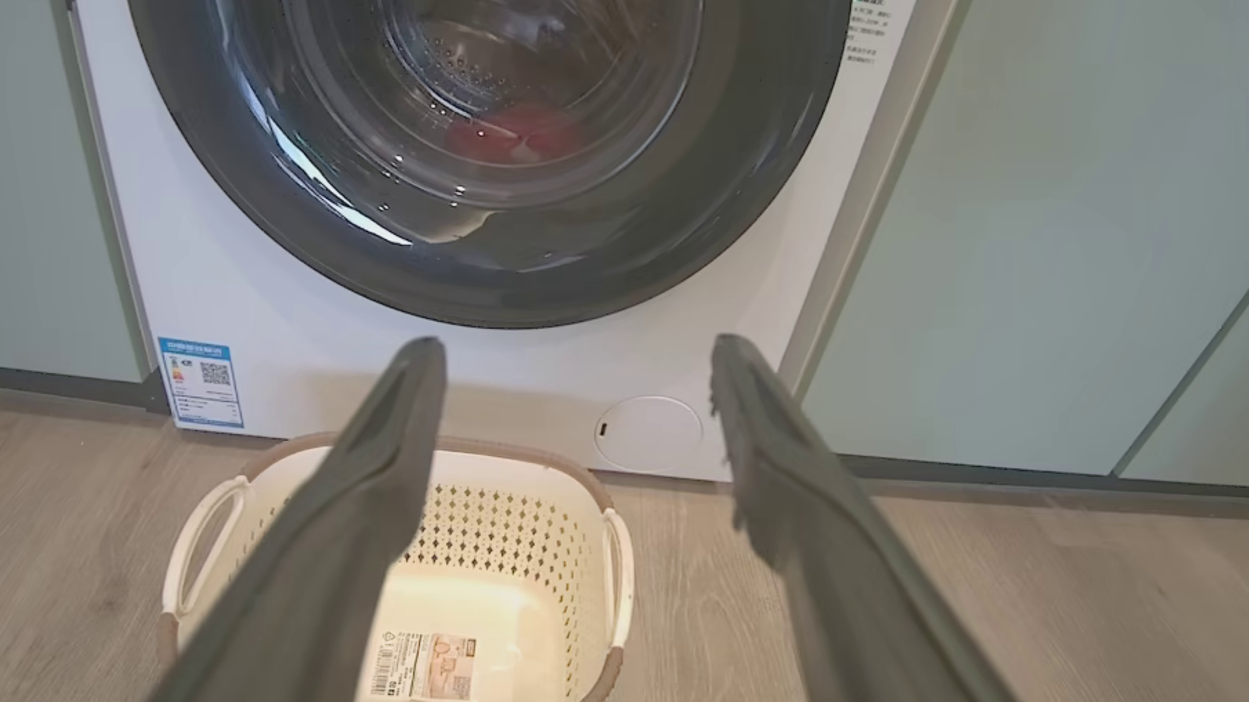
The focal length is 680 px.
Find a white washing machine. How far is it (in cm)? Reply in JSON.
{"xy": [488, 28], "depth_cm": 51.0}
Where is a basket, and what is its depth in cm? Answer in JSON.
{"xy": [507, 590], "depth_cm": 61.8}
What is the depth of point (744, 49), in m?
0.476
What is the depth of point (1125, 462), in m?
0.765
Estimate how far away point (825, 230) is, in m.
0.577
